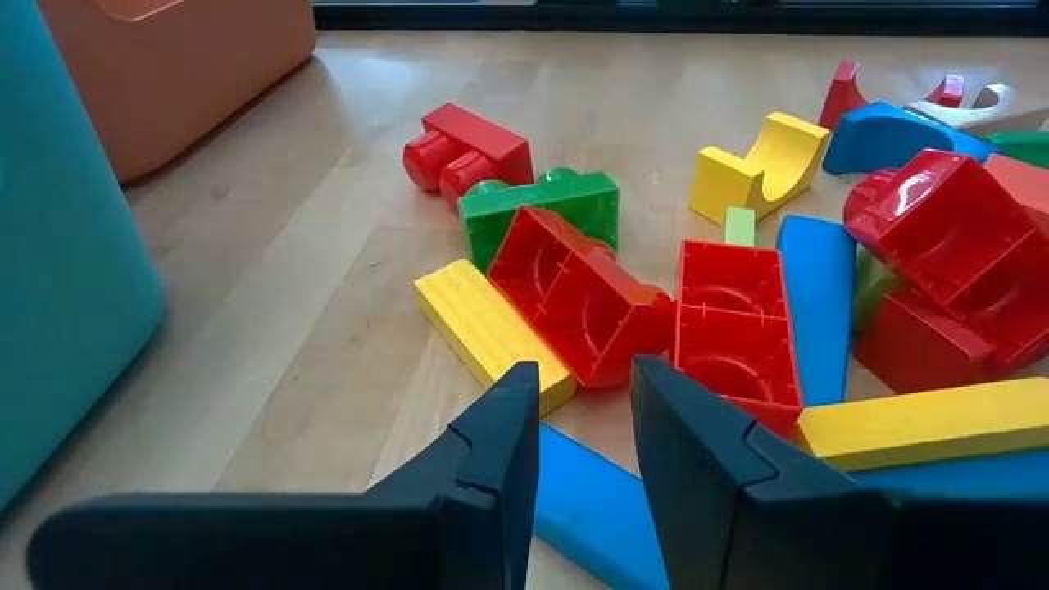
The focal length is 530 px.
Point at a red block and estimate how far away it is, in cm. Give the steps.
Pixel: (599, 313)
Opposite edges: (535, 329), (614, 260)
Apparent size = sqrt((614 - 535)^2 + (329 - 260)^2) = 105 px
Actual size: about 3.4 cm
Depth = focal length * actual size / apparent size = 530 * 3.4 / 105 = 17.2 cm
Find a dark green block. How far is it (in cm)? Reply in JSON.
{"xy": [581, 195], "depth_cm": 20.8}
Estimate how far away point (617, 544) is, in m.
0.13
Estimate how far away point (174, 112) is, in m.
0.30
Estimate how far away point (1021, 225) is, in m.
0.14
